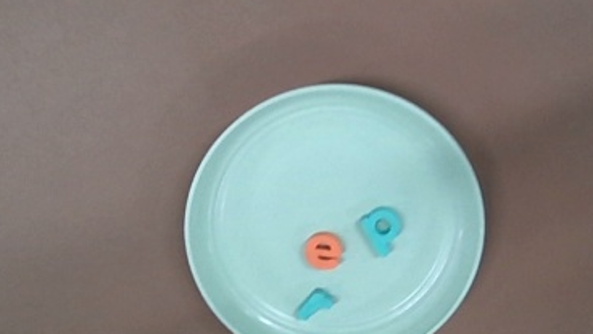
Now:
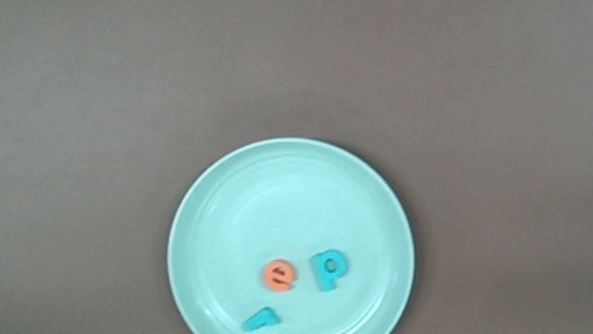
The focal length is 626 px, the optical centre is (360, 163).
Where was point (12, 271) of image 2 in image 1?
[7, 315]
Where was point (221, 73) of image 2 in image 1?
[196, 23]
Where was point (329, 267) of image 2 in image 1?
[381, 228]
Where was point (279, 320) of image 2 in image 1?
[335, 300]
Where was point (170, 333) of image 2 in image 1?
out of view
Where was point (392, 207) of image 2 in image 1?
[443, 142]
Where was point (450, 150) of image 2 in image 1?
[498, 59]
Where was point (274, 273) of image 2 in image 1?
[318, 249]
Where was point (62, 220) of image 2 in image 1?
[49, 244]
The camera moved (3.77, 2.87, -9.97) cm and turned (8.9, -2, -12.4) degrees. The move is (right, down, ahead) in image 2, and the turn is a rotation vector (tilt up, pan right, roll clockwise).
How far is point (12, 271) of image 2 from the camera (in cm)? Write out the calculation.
In image 1: (7, 315)
Lens distortion: small
Without the rotation = (7, 315) rotated by (-8.9, 2, 12.4) degrees = (-14, 337)
Shift in y = 337 - 271 = 66 px
Pixels from centre = 337 - 163 = 174 px
Depth = (focal length × move down - pixels from centre × move ahead) / shift = (626 × 2.87 - 174 × (-9.97)) / 66 = (1796.62 - (-1734.78)) / 66 = 3531.4 / 66 = 53.5 cm
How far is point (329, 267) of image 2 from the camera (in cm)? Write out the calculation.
In image 1: (381, 228)
Lens distortion: small
Without the rotation = (381, 228) rotated by (-8.9, 2, 12.4) degrees = (378, 334)
Shift in y = 334 - 267 = 67 px
Pixels from centre = 334 - 163 = 171 px
Depth = (focal length × move down - pixels from centre × move ahead) / shift = (626 × 2.87 - 171 × (-9.97)) / 67 = (1796.62 - (-1704.87)) / 67 = 3501.49 / 67 = 52.3 cm
